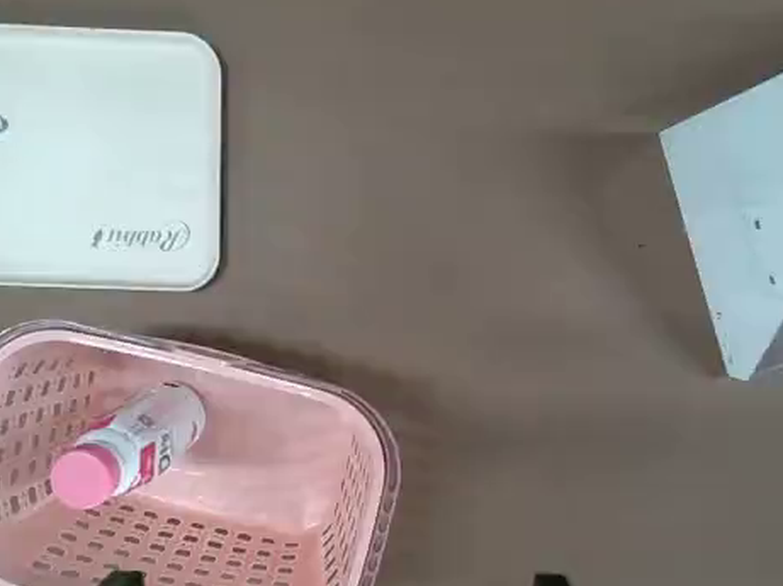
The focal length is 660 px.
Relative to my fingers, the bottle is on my left.
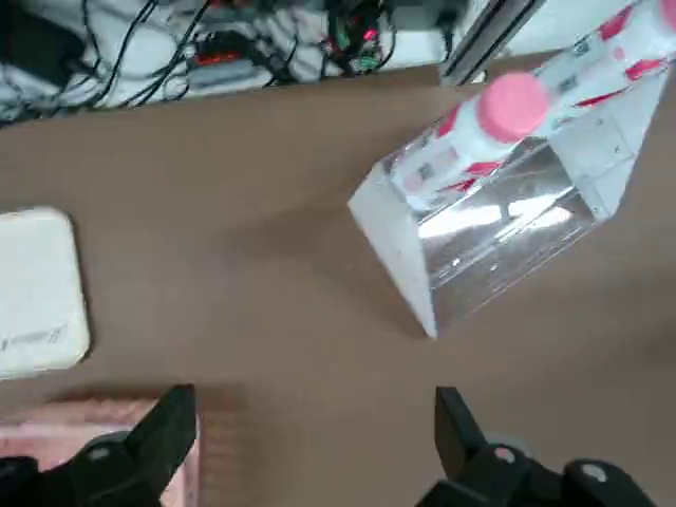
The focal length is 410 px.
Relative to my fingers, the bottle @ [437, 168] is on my right.
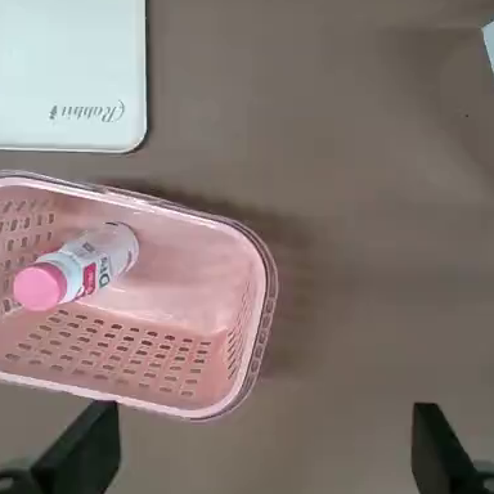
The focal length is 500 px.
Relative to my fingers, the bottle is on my left.
